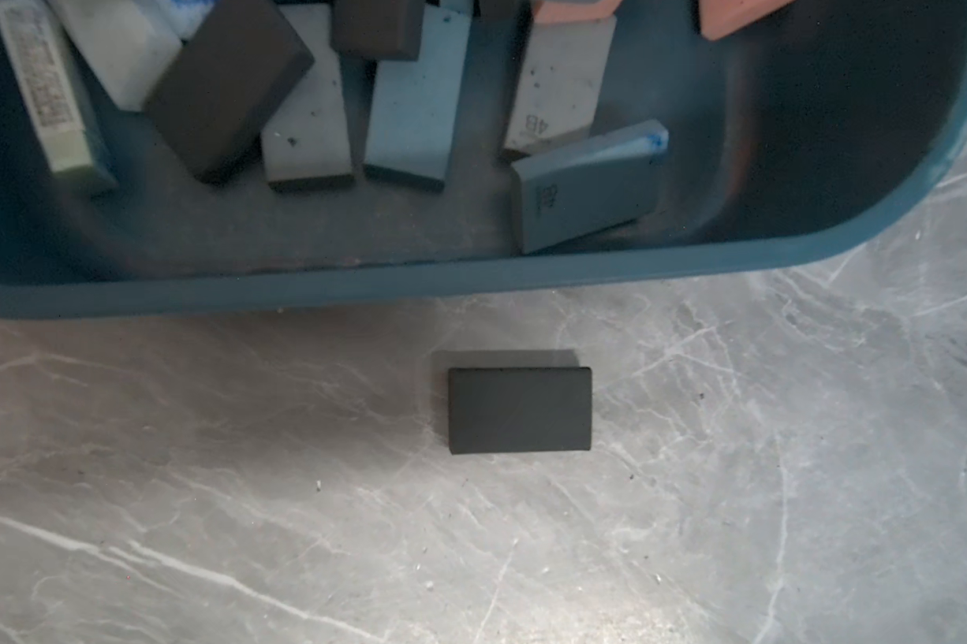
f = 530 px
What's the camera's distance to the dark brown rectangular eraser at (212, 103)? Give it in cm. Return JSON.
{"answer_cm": 14.1}
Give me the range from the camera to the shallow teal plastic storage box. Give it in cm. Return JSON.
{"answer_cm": 14.9}
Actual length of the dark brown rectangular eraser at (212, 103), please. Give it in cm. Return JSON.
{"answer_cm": 4.5}
